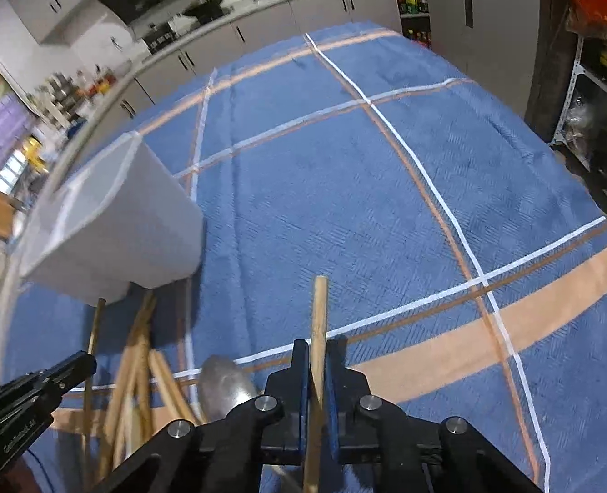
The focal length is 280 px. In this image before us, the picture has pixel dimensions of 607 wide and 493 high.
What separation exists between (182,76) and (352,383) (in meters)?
2.233

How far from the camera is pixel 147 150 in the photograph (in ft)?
0.492

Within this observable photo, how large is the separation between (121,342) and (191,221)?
0.394 ft

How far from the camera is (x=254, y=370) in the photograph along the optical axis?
0.146 meters

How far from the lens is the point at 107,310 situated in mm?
211

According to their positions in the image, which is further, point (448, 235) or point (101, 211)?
point (448, 235)

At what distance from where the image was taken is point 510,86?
3.010 ft

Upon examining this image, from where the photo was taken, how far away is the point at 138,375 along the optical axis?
6.32 inches

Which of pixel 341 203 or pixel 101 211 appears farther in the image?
pixel 341 203

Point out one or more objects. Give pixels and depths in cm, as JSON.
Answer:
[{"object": "blue tabletop", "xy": [407, 187], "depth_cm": 17.7}]

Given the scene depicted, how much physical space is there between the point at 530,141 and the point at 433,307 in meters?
0.177

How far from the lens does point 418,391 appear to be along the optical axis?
0.114 meters

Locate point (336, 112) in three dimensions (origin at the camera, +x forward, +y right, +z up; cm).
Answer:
(24.6, 3.0, 13.0)

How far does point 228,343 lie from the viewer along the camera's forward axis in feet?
0.522

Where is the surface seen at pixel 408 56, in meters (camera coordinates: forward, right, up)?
(0.282, 0.131, 0.251)

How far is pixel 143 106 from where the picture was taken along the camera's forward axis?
159.7 cm

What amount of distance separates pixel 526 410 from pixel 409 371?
0.234ft
